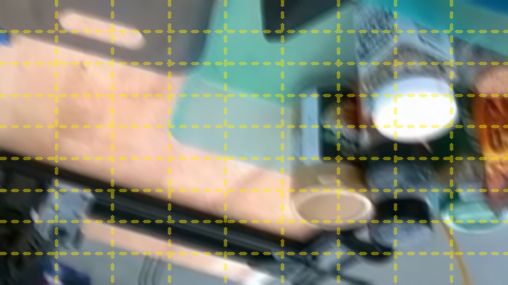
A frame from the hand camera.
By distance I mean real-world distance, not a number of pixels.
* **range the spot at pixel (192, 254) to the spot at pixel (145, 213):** 0.14 m.
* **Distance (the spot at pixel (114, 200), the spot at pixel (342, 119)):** 0.32 m.
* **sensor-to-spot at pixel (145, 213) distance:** 0.63 m.
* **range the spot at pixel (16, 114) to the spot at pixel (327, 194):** 0.34 m.
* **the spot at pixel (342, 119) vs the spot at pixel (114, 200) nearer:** The spot at pixel (342, 119).
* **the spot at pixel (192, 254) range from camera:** 0.75 m.
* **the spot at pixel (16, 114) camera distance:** 0.51 m.
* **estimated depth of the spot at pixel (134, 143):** 0.54 m.
